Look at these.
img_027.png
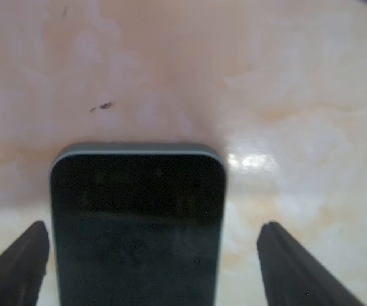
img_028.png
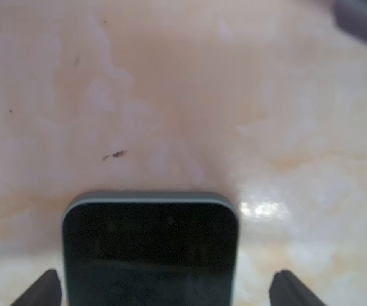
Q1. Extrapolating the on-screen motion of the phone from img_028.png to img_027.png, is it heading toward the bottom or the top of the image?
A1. the top

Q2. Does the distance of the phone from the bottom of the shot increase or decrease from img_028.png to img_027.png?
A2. increase

